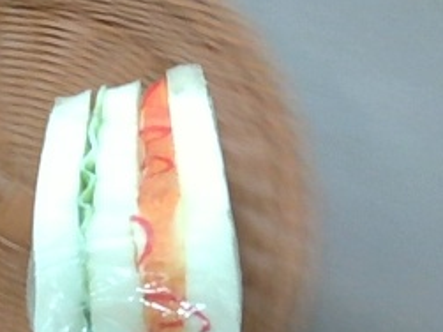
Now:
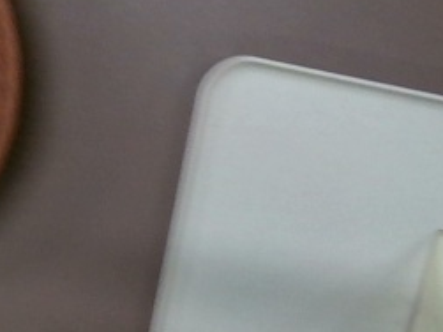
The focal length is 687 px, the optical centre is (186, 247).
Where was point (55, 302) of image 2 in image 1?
out of view
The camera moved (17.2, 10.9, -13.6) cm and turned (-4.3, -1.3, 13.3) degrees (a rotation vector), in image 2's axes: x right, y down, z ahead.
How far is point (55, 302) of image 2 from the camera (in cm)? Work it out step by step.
In image 1: out of view, so can't triangulate
Depth by eye ≈ 53.7 cm
